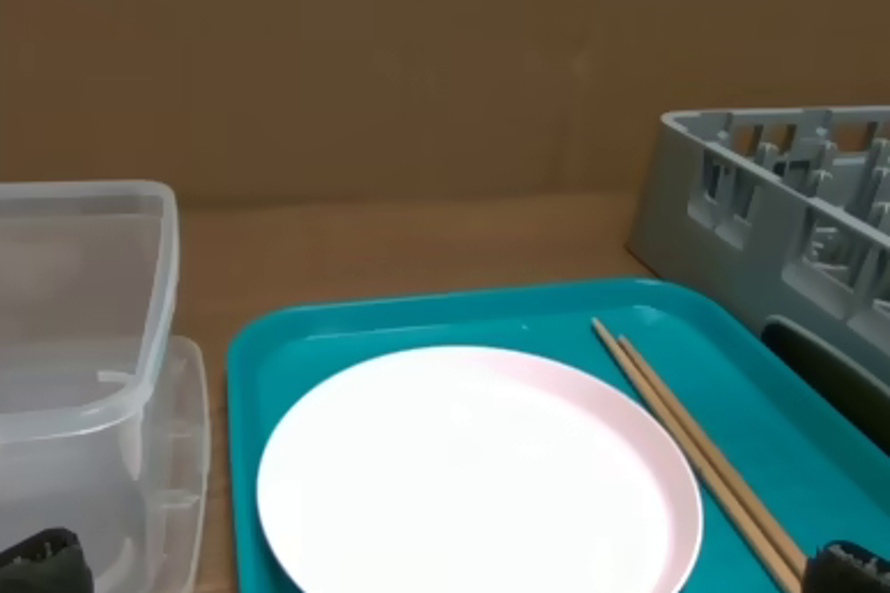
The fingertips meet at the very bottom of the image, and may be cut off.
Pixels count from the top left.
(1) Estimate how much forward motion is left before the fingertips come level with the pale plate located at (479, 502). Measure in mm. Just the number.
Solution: 188
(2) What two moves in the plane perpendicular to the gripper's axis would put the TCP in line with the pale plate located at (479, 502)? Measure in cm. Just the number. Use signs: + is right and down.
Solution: 1.3, 15.0
